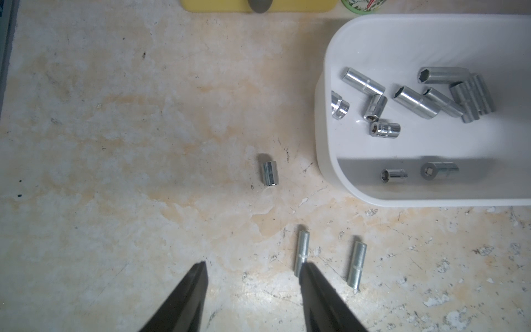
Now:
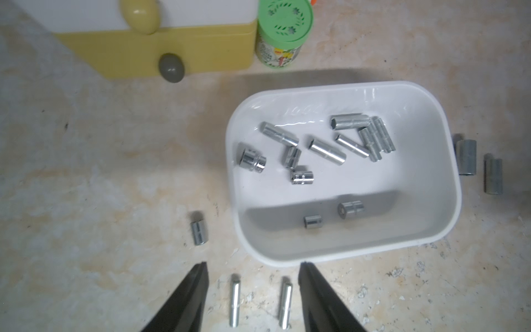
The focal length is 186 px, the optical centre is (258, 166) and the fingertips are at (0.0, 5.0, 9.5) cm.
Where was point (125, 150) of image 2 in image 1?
[199, 84]
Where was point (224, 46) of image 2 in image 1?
out of view
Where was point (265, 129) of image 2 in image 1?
[348, 73]
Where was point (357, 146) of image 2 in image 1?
[450, 103]
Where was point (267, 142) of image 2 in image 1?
[347, 89]
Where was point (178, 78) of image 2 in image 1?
[264, 9]
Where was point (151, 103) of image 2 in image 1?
[228, 40]
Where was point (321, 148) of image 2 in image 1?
[411, 97]
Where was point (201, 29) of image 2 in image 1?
out of view
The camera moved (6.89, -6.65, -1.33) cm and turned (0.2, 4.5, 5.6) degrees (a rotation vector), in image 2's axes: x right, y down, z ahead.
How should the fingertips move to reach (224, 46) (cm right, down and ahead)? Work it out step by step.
In image 1: out of view, so can't triangulate
Depth ≈ 20.9 cm
Right of the camera ≈ -3.7 cm
Down from the camera ≈ -12.7 cm
Offset = (right, down, depth) - fingertips = (-3.7, -12.7, 20.9) - (0.0, 5.0, 9.5) = (-3.7, -17.7, 11.4) cm
Would the fingertips close on that exact spot? no
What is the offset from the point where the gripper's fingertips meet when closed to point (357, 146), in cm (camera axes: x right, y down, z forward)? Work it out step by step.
In image 1: (450, 103)
Lens distortion: small
With the camera's turn undone = (450, 103) rotated by (-0.2, -4.5, -5.6) degrees = (416, 92)
Shift in x = 416 - 357 = 59 px
Pixels from centre = 416 - 258 = 158 px
Depth = (focal length * move right - pixels from centre * move ahead) / shift = (186 * 6.89 - 158 * (-1.33)) / 59 = (1281.54 - (-210.14)) / 59 = 1491.68 / 59 = 25.3 cm
Right of the camera ≈ 13.5 cm
Down from the camera ≈ -2.5 cm
Offset = (right, down, depth) - fingertips = (13.5, -2.5, 25.3) - (0.0, 5.0, 9.5) = (13.5, -7.5, 15.8) cm
Would the fingertips close on that exact spot? no
